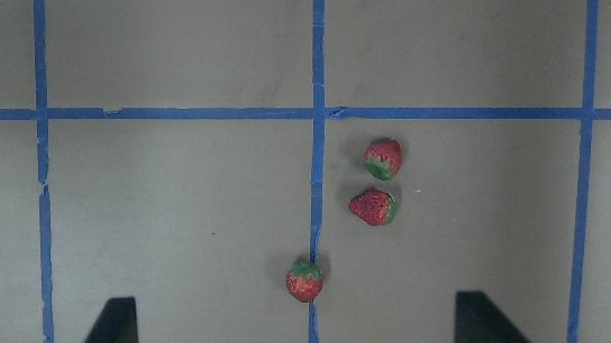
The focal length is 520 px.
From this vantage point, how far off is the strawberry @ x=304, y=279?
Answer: I'd estimate 44.2 centimeters.
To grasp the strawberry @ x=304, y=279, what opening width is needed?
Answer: Around 3.1 centimeters, I'd say.
